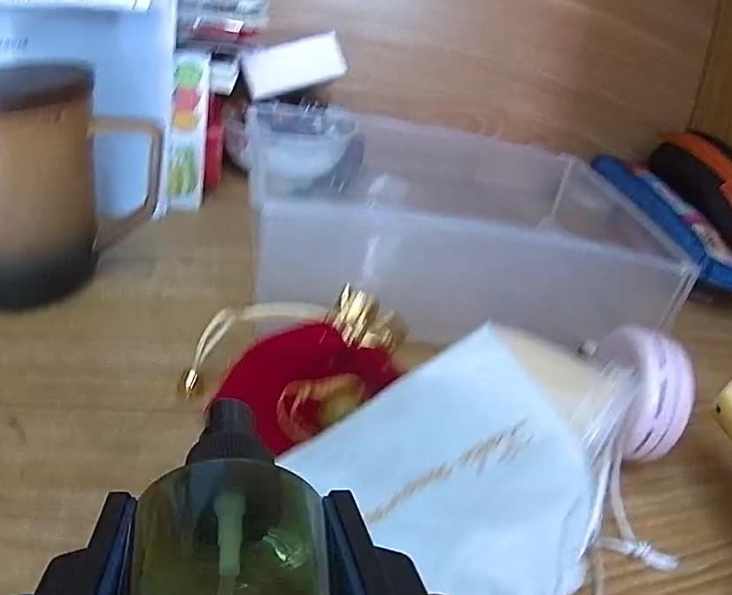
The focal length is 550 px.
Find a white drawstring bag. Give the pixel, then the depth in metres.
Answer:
(464, 498), 0.148 metres

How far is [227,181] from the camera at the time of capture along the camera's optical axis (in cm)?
41.1

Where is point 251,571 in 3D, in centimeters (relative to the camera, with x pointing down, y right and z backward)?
(4.2, -1.6, -7.5)

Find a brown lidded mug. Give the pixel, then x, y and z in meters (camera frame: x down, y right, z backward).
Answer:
[21, 188], at (-0.054, -0.148, -0.202)

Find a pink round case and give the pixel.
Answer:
(658, 400)

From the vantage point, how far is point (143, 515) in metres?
0.086

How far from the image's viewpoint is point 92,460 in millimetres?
177

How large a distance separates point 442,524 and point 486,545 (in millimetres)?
14

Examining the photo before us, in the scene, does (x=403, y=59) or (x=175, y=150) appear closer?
(x=175, y=150)

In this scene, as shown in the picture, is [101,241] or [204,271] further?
[204,271]

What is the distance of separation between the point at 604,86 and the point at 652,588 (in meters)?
0.486

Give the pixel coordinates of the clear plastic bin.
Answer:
[455,232]

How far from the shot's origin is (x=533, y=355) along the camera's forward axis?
197 millimetres

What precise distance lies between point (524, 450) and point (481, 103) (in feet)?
1.364

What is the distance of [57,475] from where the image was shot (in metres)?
0.167

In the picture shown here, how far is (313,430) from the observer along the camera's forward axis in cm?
19.9

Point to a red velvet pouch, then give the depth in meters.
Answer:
(304, 378), 0.212 meters

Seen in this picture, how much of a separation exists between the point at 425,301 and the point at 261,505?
0.188 m

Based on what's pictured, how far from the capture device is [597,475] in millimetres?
169

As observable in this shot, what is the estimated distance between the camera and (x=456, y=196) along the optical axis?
409 millimetres

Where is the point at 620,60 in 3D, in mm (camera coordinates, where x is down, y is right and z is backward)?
(-253, 283, -497)

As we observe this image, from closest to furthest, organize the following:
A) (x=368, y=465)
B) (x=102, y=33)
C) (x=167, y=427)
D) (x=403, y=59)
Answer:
(x=368, y=465) → (x=167, y=427) → (x=102, y=33) → (x=403, y=59)
